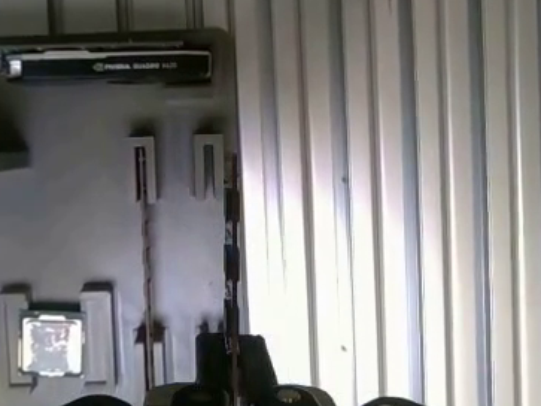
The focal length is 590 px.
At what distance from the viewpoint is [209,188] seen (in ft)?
1.060

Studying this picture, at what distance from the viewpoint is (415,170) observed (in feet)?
1.150

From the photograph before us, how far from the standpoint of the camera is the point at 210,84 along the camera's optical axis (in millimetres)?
324

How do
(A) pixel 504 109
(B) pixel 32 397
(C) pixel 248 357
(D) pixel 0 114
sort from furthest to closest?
(A) pixel 504 109 → (B) pixel 32 397 → (D) pixel 0 114 → (C) pixel 248 357

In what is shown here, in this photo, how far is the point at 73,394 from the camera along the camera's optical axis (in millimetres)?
328

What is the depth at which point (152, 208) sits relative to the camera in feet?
1.074

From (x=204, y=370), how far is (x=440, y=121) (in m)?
0.250

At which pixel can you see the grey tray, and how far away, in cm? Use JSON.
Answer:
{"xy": [84, 196], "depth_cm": 32.1}

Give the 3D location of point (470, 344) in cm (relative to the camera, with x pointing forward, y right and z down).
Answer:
(36.8, 11.6, 8.2)

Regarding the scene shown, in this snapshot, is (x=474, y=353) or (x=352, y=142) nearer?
(x=352, y=142)

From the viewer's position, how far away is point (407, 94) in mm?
344

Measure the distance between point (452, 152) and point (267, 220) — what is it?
0.113 metres

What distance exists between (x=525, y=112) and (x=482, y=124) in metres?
0.026

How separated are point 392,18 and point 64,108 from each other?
7.51 inches

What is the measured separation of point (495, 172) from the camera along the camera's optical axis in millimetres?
357

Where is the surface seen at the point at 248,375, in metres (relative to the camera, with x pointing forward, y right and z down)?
(0.142, -0.006, 0.040)

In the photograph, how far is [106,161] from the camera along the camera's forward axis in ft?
1.052

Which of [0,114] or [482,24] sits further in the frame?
[482,24]
